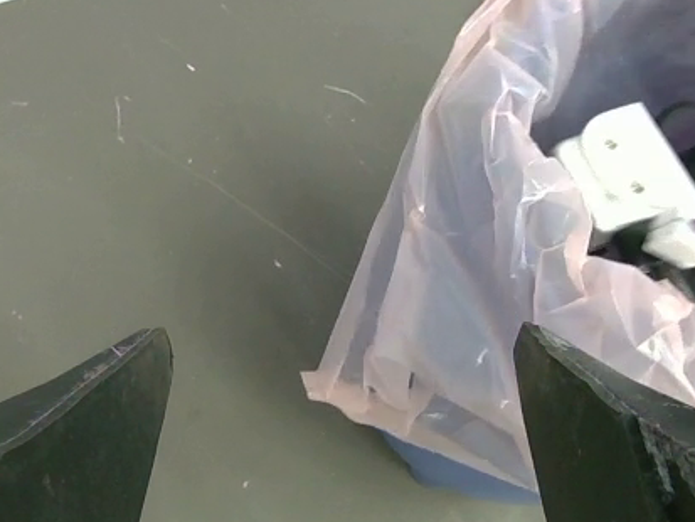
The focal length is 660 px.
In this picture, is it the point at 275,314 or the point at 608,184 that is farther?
the point at 275,314

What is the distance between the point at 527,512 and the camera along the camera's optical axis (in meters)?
0.478

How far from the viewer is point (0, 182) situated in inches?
17.98

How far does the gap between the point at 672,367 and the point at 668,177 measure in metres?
0.074

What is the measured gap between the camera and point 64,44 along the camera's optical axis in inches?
20.34

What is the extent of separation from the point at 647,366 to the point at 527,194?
0.214 ft

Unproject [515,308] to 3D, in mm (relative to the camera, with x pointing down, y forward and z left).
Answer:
(16, 226, -57)

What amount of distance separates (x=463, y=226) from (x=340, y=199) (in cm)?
29.5

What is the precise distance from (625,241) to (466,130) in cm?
7.0

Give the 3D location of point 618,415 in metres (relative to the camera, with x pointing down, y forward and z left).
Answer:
(0.022, 0.093, -0.038)

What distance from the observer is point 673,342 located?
20.0 centimetres

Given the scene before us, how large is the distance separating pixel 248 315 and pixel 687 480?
0.414 meters

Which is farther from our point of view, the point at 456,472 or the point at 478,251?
the point at 456,472

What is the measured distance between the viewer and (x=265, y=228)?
506mm

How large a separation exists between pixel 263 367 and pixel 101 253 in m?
0.139

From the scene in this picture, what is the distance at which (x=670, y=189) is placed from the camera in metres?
0.232

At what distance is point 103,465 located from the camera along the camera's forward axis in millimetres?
109

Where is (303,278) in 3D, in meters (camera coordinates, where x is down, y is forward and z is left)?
(0.013, 0.499, 0.033)

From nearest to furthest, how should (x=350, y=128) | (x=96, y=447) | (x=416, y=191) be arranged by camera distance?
(x=96, y=447), (x=416, y=191), (x=350, y=128)

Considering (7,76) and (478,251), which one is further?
(7,76)

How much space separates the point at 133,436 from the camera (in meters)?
0.123

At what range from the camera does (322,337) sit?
484 mm

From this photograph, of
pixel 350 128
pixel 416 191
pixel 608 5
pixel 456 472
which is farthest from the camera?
pixel 350 128
